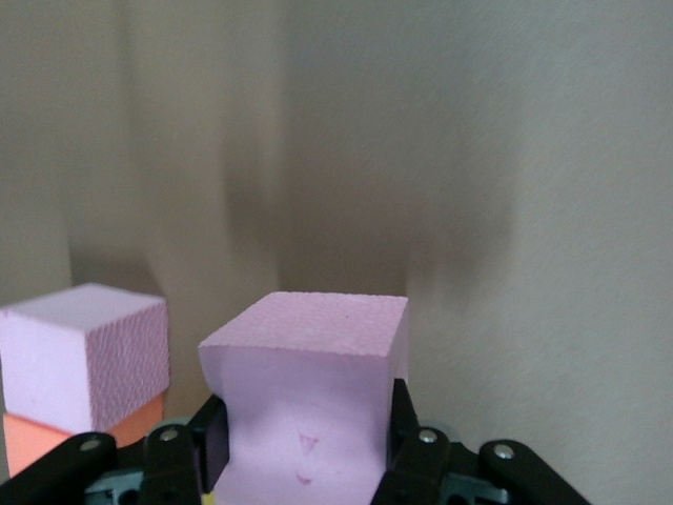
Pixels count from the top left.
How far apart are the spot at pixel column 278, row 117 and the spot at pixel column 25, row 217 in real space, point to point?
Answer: 0.198 meters
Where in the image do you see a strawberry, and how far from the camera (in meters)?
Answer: can't see any strawberry
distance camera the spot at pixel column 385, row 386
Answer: 0.115 meters
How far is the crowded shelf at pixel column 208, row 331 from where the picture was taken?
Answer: not found
